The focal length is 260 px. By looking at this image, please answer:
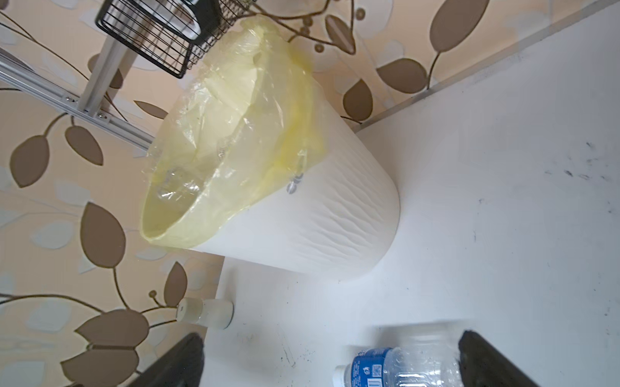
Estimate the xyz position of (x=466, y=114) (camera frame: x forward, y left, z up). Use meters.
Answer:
(0.405, -0.259, 0.122)

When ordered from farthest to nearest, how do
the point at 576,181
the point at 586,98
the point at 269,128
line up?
the point at 586,98
the point at 576,181
the point at 269,128

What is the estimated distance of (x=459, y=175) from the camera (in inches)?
14.66

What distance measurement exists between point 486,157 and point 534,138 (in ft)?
0.191

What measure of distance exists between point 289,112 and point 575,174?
33.3 centimetres

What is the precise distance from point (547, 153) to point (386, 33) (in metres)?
0.297

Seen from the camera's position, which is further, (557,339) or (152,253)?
(152,253)

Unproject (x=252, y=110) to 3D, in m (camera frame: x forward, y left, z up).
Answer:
(0.215, 0.045, 0.062)

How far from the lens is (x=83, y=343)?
588 millimetres

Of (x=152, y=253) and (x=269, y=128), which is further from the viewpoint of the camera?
(x=152, y=253)

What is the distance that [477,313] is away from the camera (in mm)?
291

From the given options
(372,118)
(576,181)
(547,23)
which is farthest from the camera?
(372,118)

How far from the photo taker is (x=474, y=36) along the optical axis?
1.347 ft

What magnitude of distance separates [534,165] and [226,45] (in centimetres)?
42.0

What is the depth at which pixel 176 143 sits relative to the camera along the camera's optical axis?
16.38 inches

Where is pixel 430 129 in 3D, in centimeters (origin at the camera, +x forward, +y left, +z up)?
(44.1, -21.6, 10.6)

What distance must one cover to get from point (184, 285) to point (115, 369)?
0.211 metres

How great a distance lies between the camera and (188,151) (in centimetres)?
42.6

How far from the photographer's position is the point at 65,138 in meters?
0.660

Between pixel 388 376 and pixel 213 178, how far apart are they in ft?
0.895

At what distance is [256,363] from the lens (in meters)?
0.521

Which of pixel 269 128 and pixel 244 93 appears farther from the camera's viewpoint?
pixel 244 93

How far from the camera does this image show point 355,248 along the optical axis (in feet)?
1.186
